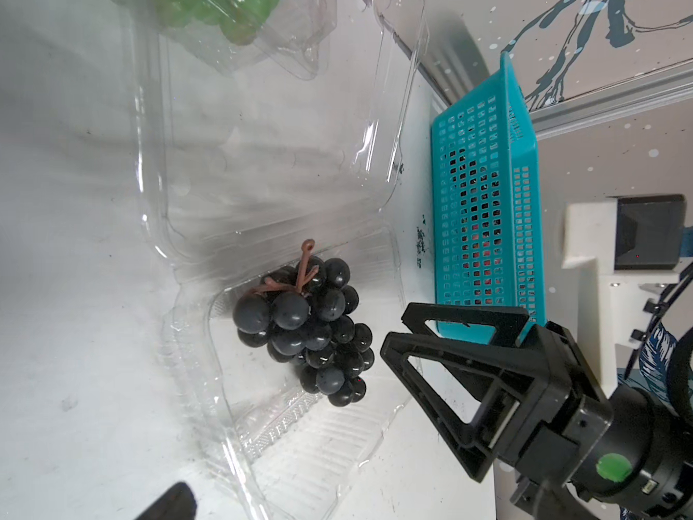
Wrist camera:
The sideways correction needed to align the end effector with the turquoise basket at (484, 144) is 143 mm to the right.
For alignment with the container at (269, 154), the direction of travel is left.
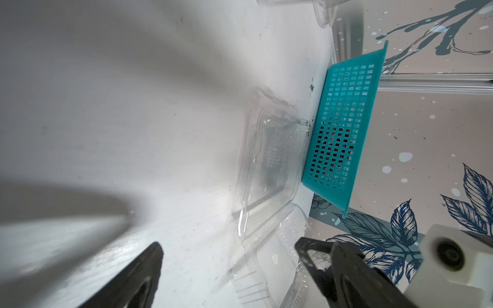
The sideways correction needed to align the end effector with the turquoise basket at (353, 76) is 232 mm to the right.
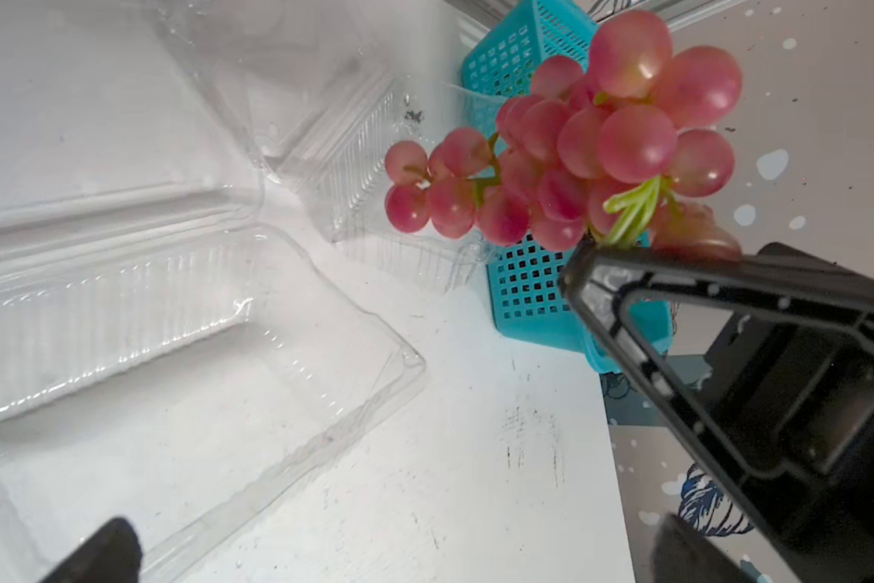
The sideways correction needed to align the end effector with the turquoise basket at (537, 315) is 133 mm to the right.
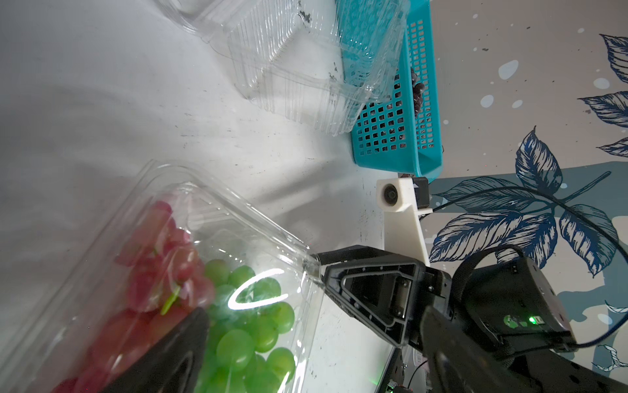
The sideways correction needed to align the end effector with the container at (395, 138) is 116 mm to the right.
